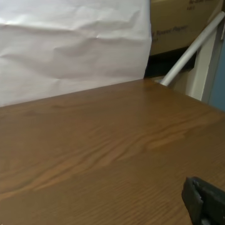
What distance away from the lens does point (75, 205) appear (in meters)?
0.287

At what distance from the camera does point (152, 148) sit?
1.347ft

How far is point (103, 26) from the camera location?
0.594 meters

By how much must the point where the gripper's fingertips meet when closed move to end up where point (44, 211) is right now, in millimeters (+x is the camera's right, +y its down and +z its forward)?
(-84, 107, 176)

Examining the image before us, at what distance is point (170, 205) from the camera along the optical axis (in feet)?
0.973

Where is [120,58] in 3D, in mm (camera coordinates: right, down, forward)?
(26, -176, 674)

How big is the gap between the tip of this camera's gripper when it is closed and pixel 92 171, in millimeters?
261

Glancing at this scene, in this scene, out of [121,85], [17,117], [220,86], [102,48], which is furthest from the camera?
[220,86]

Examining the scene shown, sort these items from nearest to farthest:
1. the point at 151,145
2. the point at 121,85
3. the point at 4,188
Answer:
the point at 4,188
the point at 151,145
the point at 121,85

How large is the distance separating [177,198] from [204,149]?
14.4cm

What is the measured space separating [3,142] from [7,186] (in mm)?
131

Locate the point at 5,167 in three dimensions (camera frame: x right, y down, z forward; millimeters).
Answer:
(-192, 99, 346)

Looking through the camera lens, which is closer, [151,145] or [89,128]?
[151,145]

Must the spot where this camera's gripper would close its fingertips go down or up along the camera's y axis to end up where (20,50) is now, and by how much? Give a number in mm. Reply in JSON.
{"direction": "up", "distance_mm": 193}

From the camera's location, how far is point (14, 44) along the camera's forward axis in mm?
495

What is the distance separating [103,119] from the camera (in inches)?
20.11

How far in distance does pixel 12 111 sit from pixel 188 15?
66.1cm

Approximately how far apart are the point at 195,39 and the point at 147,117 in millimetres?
464

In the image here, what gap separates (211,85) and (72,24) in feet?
2.163

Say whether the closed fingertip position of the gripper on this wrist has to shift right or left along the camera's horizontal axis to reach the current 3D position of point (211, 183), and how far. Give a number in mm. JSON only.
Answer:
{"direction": "right", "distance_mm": 165}

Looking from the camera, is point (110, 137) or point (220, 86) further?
point (220, 86)

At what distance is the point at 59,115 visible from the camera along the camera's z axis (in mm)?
523

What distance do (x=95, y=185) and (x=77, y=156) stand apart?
0.261ft

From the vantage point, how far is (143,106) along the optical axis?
577mm

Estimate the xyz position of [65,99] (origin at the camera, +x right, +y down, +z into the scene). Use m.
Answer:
(-0.145, -0.041, 0.616)

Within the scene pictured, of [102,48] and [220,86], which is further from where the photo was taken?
[220,86]

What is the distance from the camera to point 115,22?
0.606 metres
